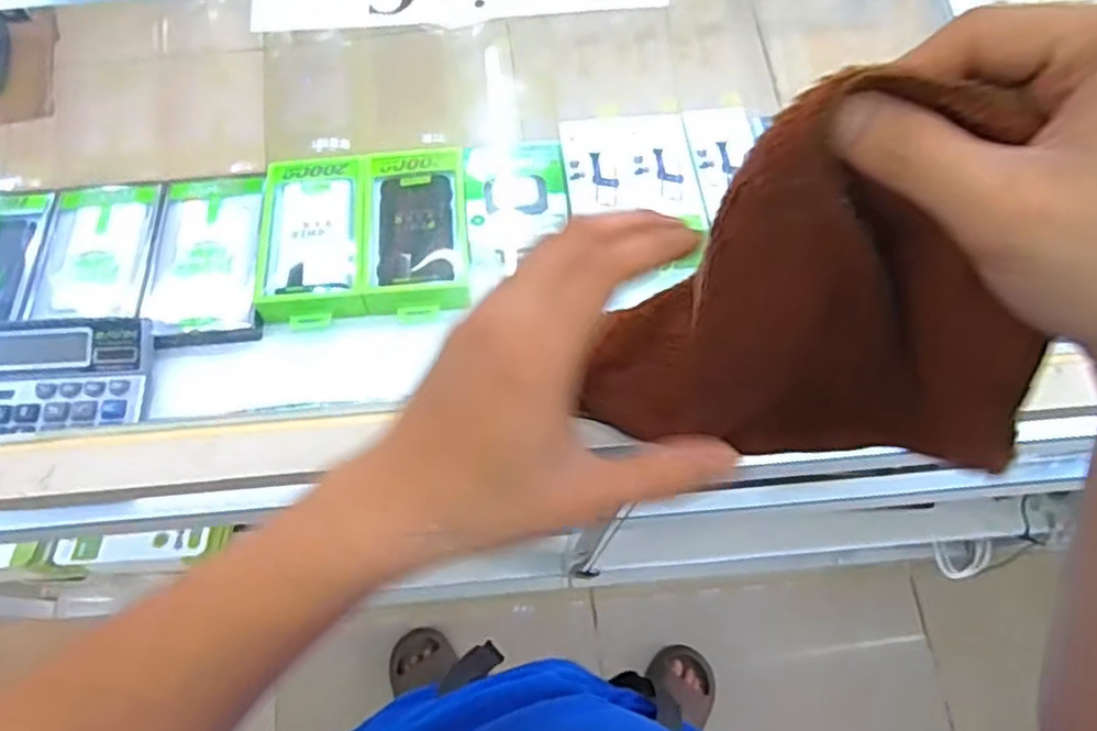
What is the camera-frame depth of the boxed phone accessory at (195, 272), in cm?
76.7
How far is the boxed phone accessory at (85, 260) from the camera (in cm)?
78.0
